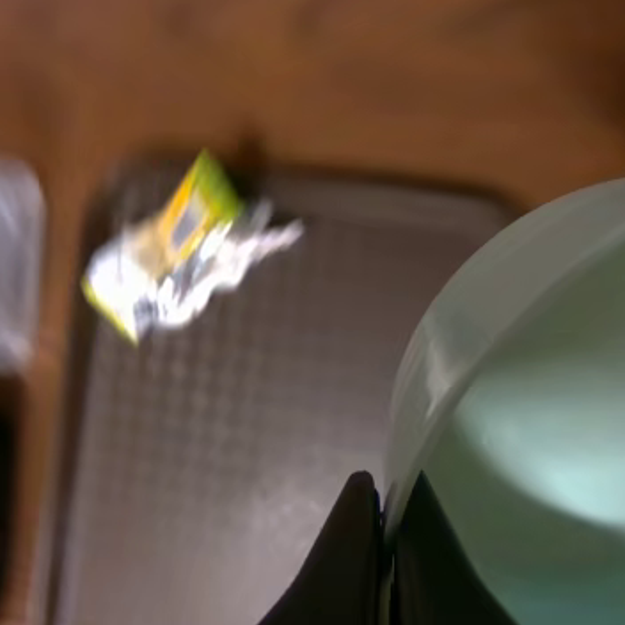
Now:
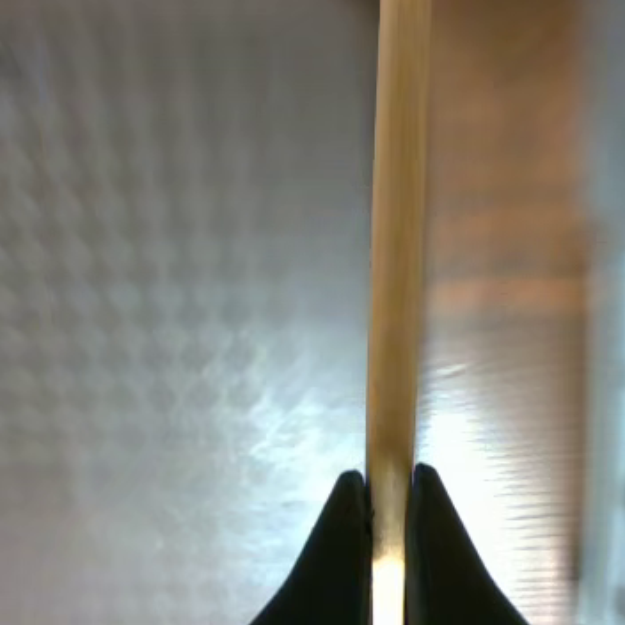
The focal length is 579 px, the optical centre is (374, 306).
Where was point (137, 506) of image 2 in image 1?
[300, 513]
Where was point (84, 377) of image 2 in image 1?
[294, 414]
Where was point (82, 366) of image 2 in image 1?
[295, 406]
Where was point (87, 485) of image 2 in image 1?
[271, 490]
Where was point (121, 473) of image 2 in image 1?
[297, 486]
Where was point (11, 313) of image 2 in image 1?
[260, 362]
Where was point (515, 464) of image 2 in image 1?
hidden
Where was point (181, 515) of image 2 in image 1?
hidden
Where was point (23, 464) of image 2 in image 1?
[232, 465]
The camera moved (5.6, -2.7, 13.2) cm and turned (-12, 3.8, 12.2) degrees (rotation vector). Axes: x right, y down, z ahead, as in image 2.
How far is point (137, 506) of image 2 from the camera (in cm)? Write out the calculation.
In image 1: (300, 513)
Lens distortion: small
Without the rotation = (300, 513) rotated by (12, -3.8, -12.2) degrees = (297, 400)
Parallax in x = 297 - 137 = 160 px
Pixels from centre = 297 - 374 = -77 px
Depth = (focal length * move right - pixels from centre * move ahead) / parallax = (579 * 5.6 - (-77) * 13.2) / 160 = (3242.4 - (-1016.4)) / 160 = 4258.8 / 160 = 26.6 cm
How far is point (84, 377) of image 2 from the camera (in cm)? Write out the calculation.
In image 1: (294, 414)
Lens distortion: small
Without the rotation = (294, 414) rotated by (12, -3.8, -12.2) degrees = (268, 311)
Parallax in x = 268 - 84 = 184 px
Pixels from centre = 268 - 374 = -106 px
Depth = (focal length * move right - pixels from centre * move ahead) / parallax = (579 * 5.6 - (-106) * 13.2) / 184 = (3242.4 - (-1399.2)) / 184 = 4641.6 / 184 = 25.2 cm
